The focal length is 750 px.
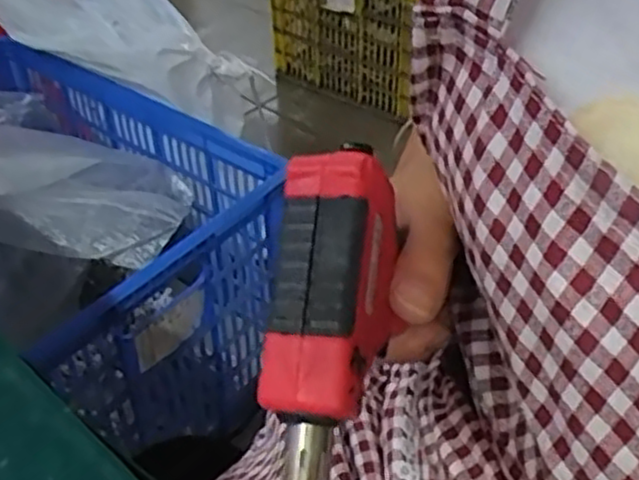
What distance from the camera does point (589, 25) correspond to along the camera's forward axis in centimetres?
20.8

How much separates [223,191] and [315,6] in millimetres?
870

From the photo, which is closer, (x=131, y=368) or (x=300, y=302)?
(x=300, y=302)

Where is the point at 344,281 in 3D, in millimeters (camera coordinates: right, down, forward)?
(7, 12, 222)

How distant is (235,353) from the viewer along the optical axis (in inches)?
40.26

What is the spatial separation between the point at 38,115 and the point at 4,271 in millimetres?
341

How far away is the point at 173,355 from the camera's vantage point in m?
0.913

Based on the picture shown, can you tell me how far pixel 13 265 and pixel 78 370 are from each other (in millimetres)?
293

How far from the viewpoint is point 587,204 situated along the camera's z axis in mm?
190

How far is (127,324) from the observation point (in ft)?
2.682

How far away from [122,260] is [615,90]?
815mm

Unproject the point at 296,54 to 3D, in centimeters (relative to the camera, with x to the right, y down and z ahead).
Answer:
(-5.8, -46.7, 186.2)

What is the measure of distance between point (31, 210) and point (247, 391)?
394 mm

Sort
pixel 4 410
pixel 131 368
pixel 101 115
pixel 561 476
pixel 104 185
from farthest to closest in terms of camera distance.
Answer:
1. pixel 101 115
2. pixel 104 185
3. pixel 131 368
4. pixel 4 410
5. pixel 561 476

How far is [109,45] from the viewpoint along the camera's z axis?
1093 mm

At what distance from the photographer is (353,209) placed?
0.749 feet

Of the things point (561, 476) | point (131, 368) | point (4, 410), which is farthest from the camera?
point (131, 368)

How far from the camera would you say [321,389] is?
21.5cm

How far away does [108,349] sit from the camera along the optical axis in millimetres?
809

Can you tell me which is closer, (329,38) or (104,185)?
(104,185)

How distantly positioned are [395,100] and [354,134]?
16.5 centimetres

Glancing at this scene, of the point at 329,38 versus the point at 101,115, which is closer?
the point at 101,115

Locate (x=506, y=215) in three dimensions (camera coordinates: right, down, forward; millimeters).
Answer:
(54, -7, 215)
